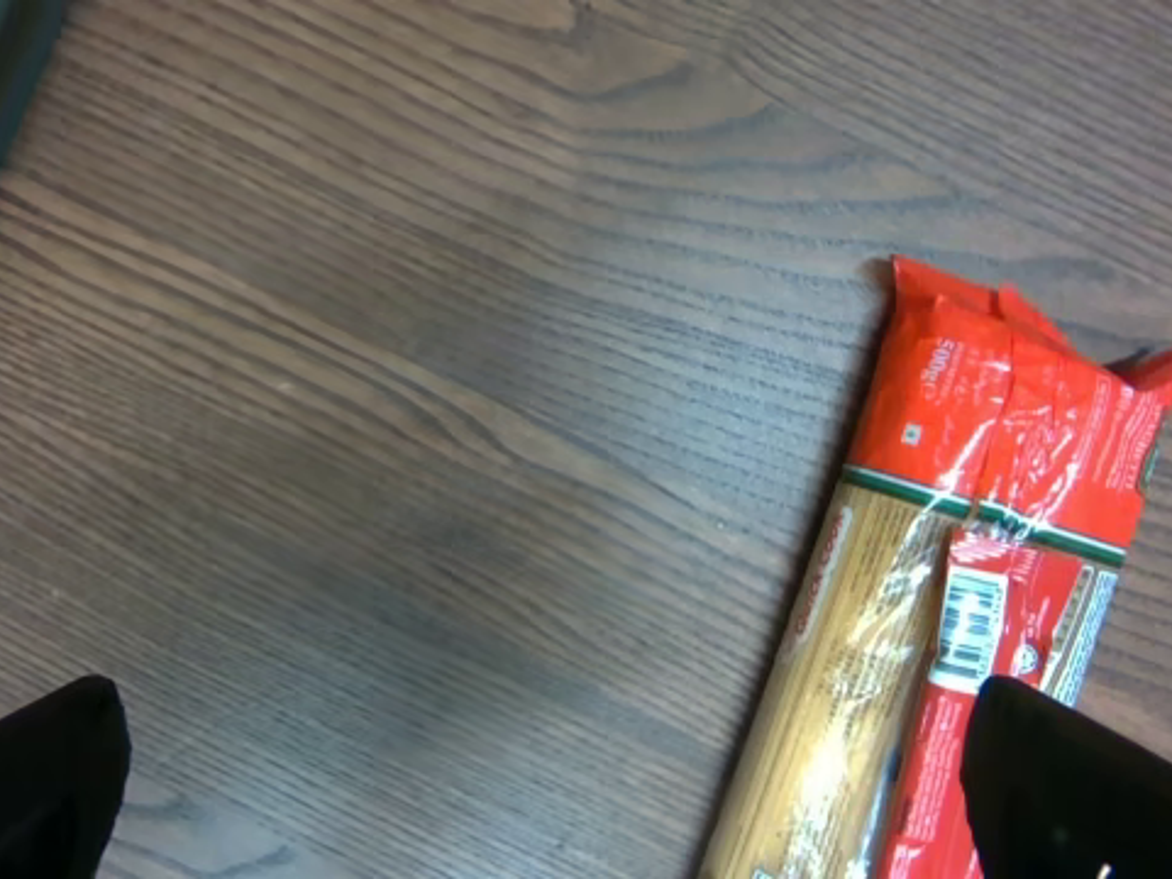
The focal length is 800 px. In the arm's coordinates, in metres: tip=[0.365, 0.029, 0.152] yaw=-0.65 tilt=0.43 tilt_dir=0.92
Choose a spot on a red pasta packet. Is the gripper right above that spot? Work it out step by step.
Red pasta packet: pixel (1031, 423)
Going straight down, the gripper lands at: (531, 536)
Gap right in the picture: about 0.136 m
Gap up in the picture: about 0.037 m
Picture right, in the arm's axes = (cos(yaw), sin(yaw)) = (cos(-0.65), sin(-0.65)) = (0.796, -0.605)
Picture up, in the arm's axes = (-sin(yaw), cos(yaw)) = (0.605, 0.796)
Move = gap right * picture right + gap up * picture up = 0.136 * (0.796, -0.605) + 0.037 * (0.605, 0.796) = (0.131, -0.053) m
New position = tip + move = (0.365, 0.029) + (0.131, -0.053) = (0.496, -0.024) m
Distance to move = sqrt(0.131^2 + (-0.053)^2) = 0.141 m
Lined up (within 0.02 m)? 0.141 >= 0.02, so no
